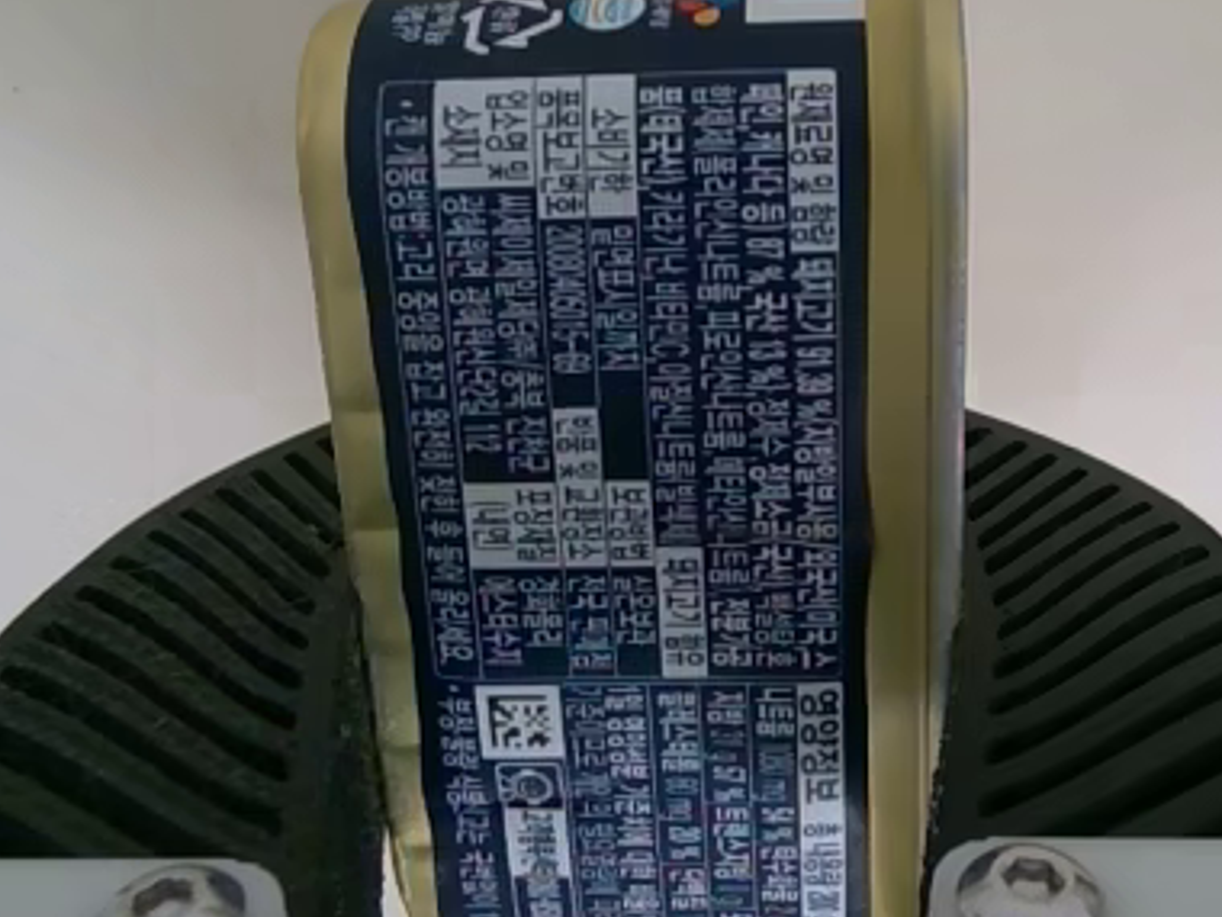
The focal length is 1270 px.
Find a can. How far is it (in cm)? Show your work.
Pixel: (638, 230)
Edges: (339, 460), (959, 460)
Apparent size = 959 - 339 = 620 px
Physical size ≈ 4.5 cm
Depth = focal length * physical size / apparent size = 1270 * 4.5 / 620 = 9.2 cm
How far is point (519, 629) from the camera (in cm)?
9.6
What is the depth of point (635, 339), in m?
0.089
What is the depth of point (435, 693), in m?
0.097
